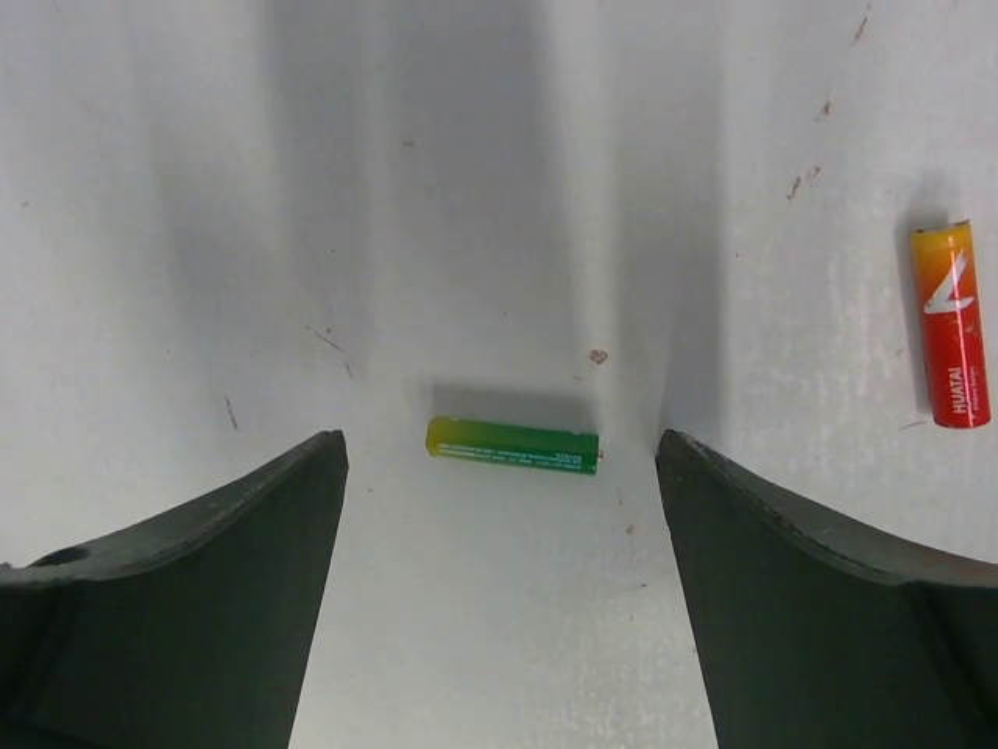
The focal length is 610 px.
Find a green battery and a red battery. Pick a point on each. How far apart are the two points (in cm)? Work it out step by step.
Green battery: pixel (513, 445), depth ≈ 15.4 cm
Red battery: pixel (950, 323), depth ≈ 12.3 cm
Difference across the image ≈ 9.3 cm
Depth difference = 15.4 - 12.3 = 3.1 cm
Straight-line distance = √(difference across the image² + depth difference²) = √(9.3² + 3.1²) = 9.8 cm
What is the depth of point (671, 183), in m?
0.14
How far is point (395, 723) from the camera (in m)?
0.20
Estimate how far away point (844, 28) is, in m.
0.12
